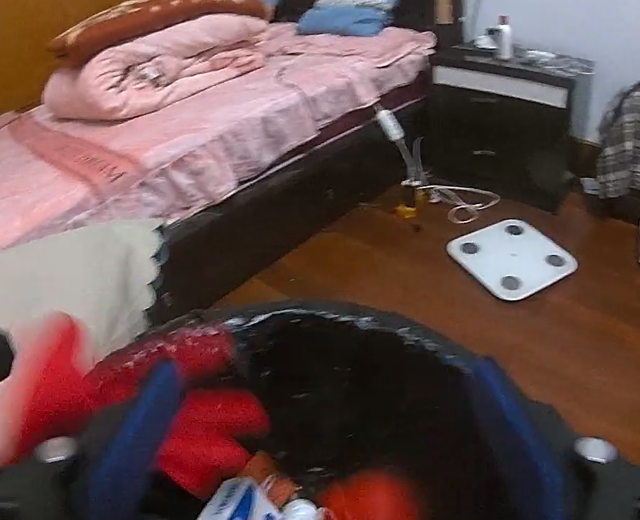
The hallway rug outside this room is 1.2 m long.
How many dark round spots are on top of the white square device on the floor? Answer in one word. Four
Using depth, how far is pixel 588,396 from the bin near 385,412? (in cm) Around 68.0 cm.
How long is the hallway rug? The hallway rug is 1.2 m long.
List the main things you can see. Bed, folded bedding, nightstand, white scale, cables, dark container
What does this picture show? It shows a bedroom with a pink-covered bed, a dark nightstand and a white scale on a wooden floor, seen from above a dark round container with red objects in and beside it.
What distance is the bin near 385,412 from the camera at? (in cm) It's roughly 31.3 cm from the lens.
